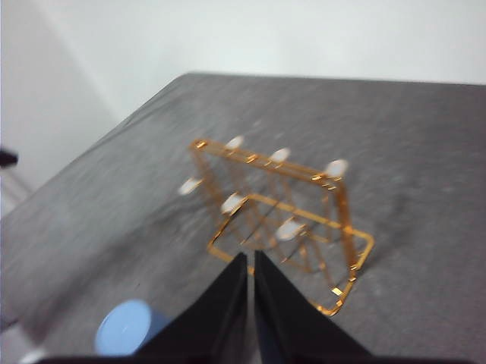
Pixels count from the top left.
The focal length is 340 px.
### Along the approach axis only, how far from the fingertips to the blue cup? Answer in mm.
153mm

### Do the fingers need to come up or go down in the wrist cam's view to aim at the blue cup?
down

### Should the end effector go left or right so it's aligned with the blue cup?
left

